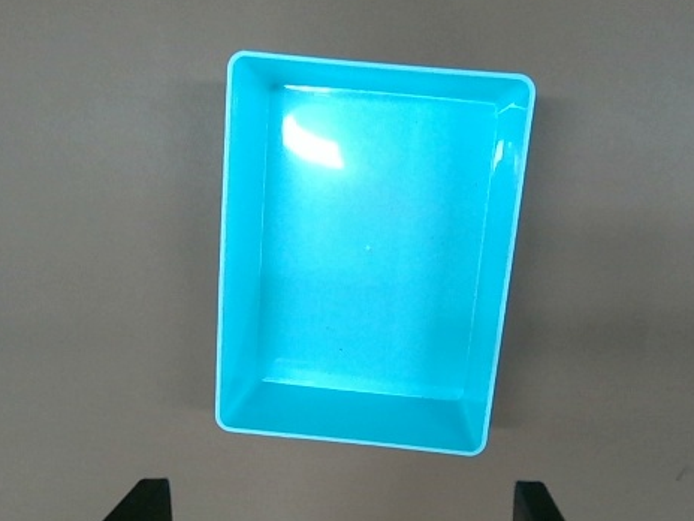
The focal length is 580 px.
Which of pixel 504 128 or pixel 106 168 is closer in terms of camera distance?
pixel 504 128

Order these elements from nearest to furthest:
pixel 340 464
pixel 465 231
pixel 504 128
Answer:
pixel 504 128
pixel 465 231
pixel 340 464

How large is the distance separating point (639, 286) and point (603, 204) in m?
0.092

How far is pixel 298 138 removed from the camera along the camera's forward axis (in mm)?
567

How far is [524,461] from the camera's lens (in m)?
0.600

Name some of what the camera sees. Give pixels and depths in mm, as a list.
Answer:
- blue container (367,250): 578 mm

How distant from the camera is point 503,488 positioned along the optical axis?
1.992 ft

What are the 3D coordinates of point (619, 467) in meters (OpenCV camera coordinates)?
(0.293, 0.222, 0.593)

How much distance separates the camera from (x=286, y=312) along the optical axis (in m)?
0.595

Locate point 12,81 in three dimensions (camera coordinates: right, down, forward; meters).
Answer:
(-0.320, -0.171, 0.582)

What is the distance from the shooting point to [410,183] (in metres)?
0.564

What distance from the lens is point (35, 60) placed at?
0.577 meters

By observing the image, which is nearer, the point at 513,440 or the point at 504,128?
the point at 504,128

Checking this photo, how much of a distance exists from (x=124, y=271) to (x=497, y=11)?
1.445ft

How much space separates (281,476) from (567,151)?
1.471 ft

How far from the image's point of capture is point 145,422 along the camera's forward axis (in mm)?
628

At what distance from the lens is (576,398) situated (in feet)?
1.918

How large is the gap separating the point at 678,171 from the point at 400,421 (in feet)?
1.176
